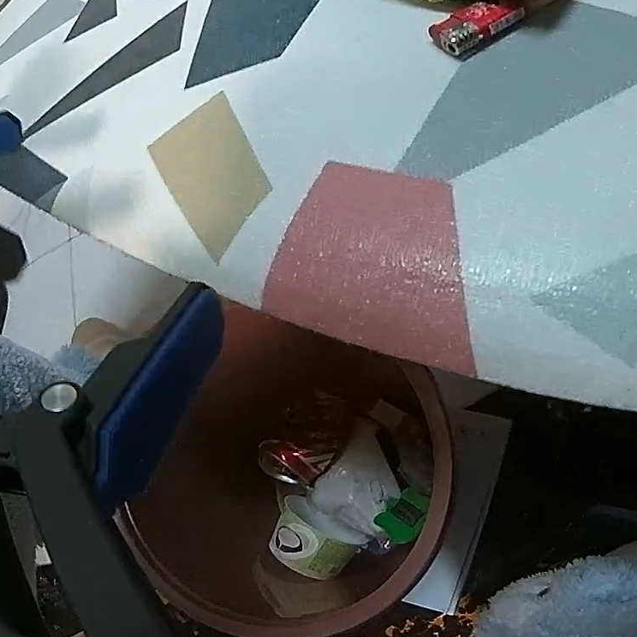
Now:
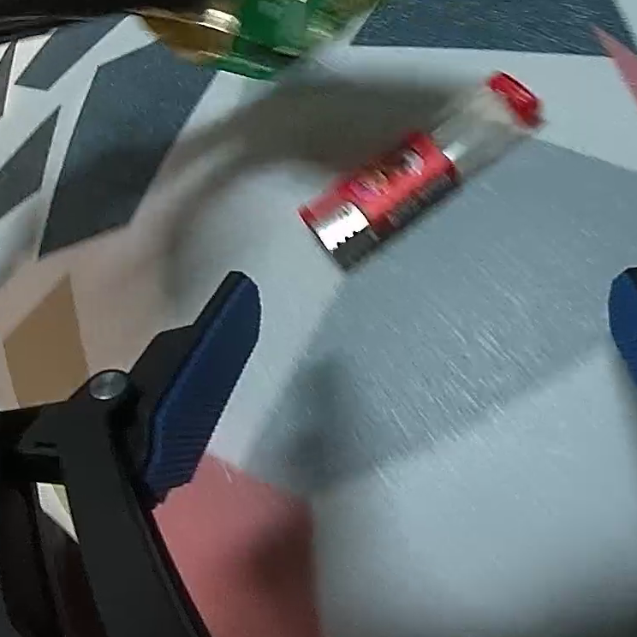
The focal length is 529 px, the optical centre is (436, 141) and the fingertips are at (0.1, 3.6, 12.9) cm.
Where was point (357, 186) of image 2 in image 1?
[467, 13]
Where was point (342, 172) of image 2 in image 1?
[455, 10]
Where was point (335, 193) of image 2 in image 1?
[453, 18]
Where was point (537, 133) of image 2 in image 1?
out of view
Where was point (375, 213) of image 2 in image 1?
[482, 25]
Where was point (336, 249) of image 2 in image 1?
[454, 48]
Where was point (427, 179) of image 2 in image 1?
[511, 11]
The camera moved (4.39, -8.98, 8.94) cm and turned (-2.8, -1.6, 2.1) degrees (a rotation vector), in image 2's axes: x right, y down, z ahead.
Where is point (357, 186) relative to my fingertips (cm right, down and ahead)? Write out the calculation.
In image 1: (467, 13)
Lens distortion: small
With the camera's turn undone = (467, 13) rotated by (2.8, 1.6, -2.1) degrees = (477, -16)
Parallax in y = -16 - 186 = -202 px
Pixels from centre = -16 - 141 = -157 px
Depth = (focal length · move down - pixels from centre · move ahead) / parallax = (529 · (-8.98) - (-157) · 8.94) / (-202) = (-4750.42 - (-1403.58)) / (-202) = -3346.84 / (-202) = 16.6 cm
Right of the camera = (x - centre x) · depth / focal length = (357 - 436) · 16.6 / 529 = -2.5 cm
Down from the camera = (y - centre y) · depth / focal length = (186 - 141) · 16.6 / 529 = 1.4 cm
Offset = (right, down, depth) - fingertips = (-2.5, 1.4, 16.6) - (0.1, 3.6, 12.9) = (-2.6, -2.2, 3.7) cm
Between the fingers? no
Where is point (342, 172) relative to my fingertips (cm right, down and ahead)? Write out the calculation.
In image 1: (455, 10)
Lens distortion: small
With the camera's turn undone = (455, 10) rotated by (2.8, 1.6, -2.1) degrees = (465, -19)
Parallax in y = -19 - 172 = -191 px
Pixels from centre = -19 - 141 = -160 px
Depth = (focal length · move down - pixels from centre · move ahead) / parallax = (529 · (-8.98) - (-160) · 8.94) / (-191) = (-4750.42 - (-1430.4)) / (-191) = -3320.02 / (-191) = 17.4 cm
Right of the camera = (x - centre x) · depth / focal length = (342 - 436) · 17.4 / 529 = -3.1 cm
Down from the camera = (y - centre y) · depth / focal length = (172 - 141) · 17.4 / 529 = 1.0 cm
Offset = (right, down, depth) - fingertips = (-3.1, 1.0, 17.4) - (0.1, 3.6, 12.9) = (-3.2, -2.6, 4.5) cm
Between the fingers? no
